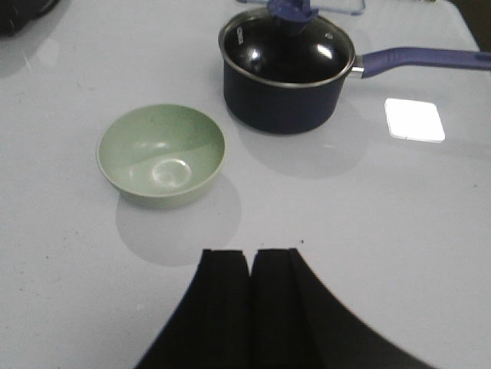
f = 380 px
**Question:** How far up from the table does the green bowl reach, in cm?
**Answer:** approximately 5.5 centimetres

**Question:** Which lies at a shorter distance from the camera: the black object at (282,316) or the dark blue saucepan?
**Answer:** the black object

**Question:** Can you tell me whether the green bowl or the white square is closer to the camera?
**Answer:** the green bowl

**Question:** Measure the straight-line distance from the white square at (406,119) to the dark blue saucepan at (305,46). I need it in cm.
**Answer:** approximately 18.9 centimetres

